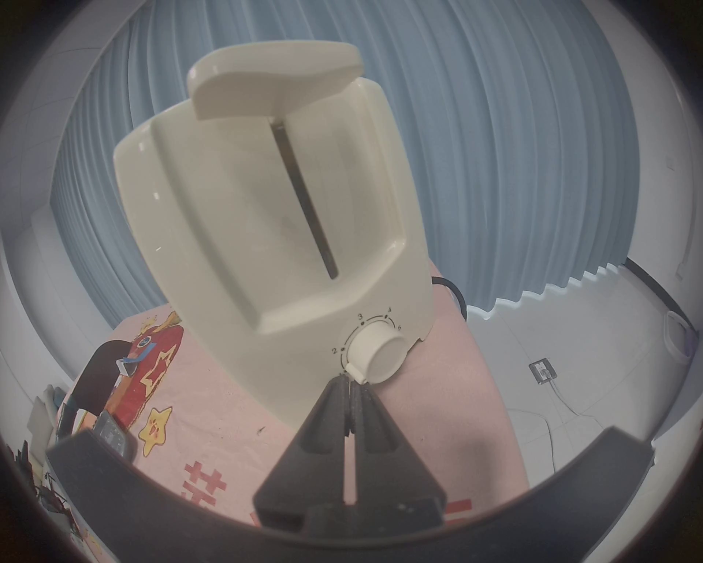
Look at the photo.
Operator: Please report how much more distance separates the camera from pixel (x=415, y=127) than from pixel (x=305, y=124). (in centimetres)
Robot: approximately 52.1 cm
Operator: Please report how much more distance separates the camera from pixel (x=489, y=206) than from pixel (x=408, y=298). (in centimetres)
Robot: approximately 60.5 cm
Operator: Please report how much more distance separates the camera from pixel (x=445, y=210) than from pixel (x=302, y=158). (in centimetres)
Robot: approximately 68.8 cm
Operator: How far back from the lens is pixel (x=384, y=164) in centimetres?
Robot: approximately 8.0 cm
Operator: For the log: distance between pixel (x=305, y=124) and pixel (x=489, y=206) in centimetres?
Robot: approximately 96.1 cm
Operator: need distance pixel (x=384, y=164) to pixel (x=408, y=298)
(in centimetres)
Robot: approximately 7.5 cm
